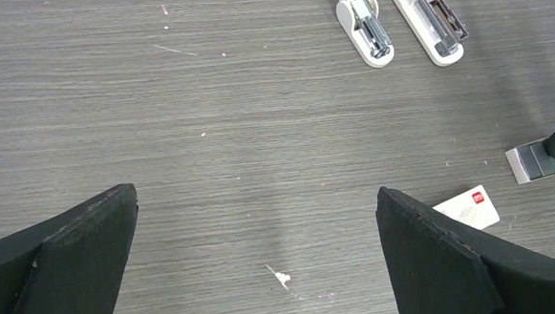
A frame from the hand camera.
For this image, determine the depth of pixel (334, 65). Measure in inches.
14.1
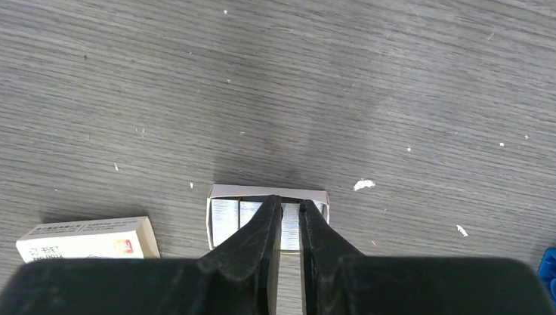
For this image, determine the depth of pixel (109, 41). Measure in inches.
5.2
